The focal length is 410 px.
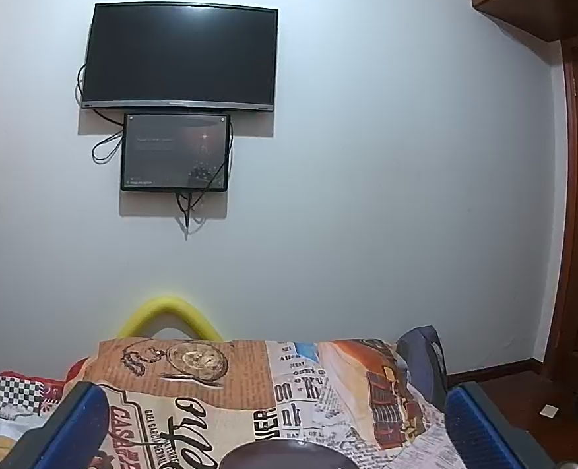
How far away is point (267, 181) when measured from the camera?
156.7 cm

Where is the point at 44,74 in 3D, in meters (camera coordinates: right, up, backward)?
(-0.940, 0.648, -1.289)

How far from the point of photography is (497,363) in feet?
6.653

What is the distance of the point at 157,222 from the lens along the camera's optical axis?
4.827ft

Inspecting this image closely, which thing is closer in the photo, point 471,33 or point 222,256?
point 222,256

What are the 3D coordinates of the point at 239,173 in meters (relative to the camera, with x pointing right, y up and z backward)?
(-0.186, 0.236, -1.536)

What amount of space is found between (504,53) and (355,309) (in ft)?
5.223

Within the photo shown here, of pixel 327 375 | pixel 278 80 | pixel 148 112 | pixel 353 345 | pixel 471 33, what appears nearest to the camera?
pixel 327 375

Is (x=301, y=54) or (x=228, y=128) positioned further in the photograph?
(x=301, y=54)

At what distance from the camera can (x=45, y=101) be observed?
130.4 cm

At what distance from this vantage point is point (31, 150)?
51.48 inches

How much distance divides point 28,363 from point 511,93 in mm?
2657

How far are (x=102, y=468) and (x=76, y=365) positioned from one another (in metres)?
0.511

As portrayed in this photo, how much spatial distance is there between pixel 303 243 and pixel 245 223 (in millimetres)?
251

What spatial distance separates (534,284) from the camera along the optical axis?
2038mm

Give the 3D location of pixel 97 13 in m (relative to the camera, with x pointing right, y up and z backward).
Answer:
(-0.712, 0.856, -1.253)

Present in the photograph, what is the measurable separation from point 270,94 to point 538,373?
7.090 feet

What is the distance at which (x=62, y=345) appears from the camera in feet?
4.586

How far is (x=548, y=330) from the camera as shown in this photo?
2.011m

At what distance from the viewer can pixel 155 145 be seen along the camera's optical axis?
1.367 metres

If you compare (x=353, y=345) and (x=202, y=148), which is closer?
(x=353, y=345)

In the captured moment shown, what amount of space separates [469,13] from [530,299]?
161.5 centimetres

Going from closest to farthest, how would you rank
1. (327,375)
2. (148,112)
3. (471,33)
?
(327,375) → (148,112) → (471,33)
